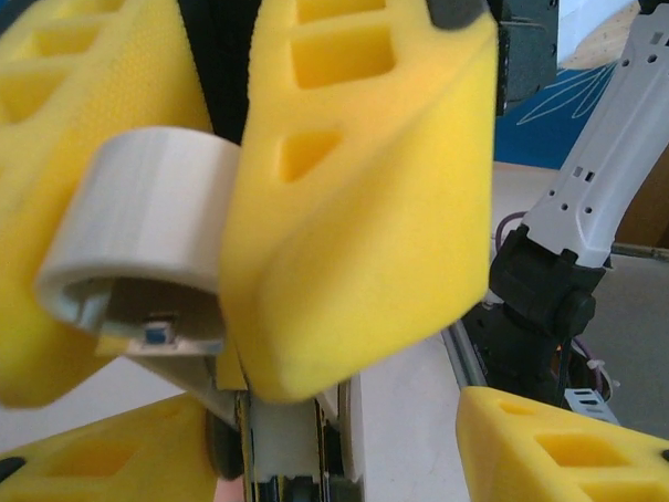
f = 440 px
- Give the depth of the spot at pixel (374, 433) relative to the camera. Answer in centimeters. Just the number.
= 36.7
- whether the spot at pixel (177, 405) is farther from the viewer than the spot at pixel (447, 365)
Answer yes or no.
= No
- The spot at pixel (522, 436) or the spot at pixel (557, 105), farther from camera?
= spot at pixel (557, 105)
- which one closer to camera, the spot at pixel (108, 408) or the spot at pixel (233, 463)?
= spot at pixel (233, 463)
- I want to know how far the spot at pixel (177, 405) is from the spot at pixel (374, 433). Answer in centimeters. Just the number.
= 31.7
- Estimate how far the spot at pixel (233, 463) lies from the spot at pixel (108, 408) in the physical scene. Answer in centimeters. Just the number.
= 31.9
